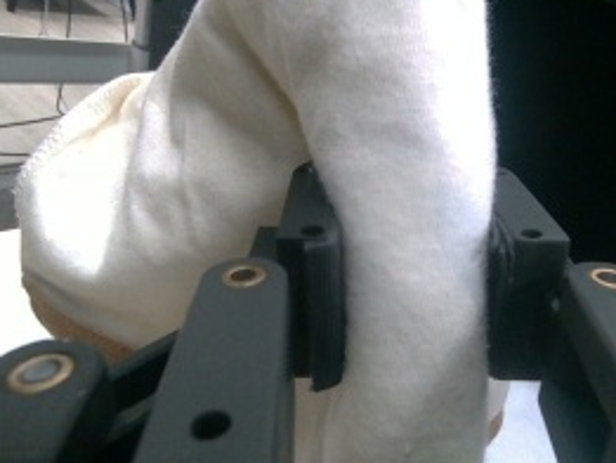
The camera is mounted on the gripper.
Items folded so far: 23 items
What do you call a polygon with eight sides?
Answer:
A polygon with eight sides is called an octagon.
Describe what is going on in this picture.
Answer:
A black two-jaw gripper is closed around a fold of thick, cream-coloured fabric. The fabric fills much of the view and has a brownish part at its lower left. Behind it are a floor with dark cables, a grey bar and a very dark area on the right.
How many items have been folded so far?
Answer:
So far, 23 items have been folded.
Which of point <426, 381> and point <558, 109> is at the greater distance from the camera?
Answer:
point <558, 109>
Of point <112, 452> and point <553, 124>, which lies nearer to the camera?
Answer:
point <112, 452>
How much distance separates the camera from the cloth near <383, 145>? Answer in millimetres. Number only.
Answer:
86
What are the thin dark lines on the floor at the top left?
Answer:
Cables
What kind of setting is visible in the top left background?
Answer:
An indoor floor with some cables
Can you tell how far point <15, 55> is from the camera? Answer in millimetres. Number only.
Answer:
1608
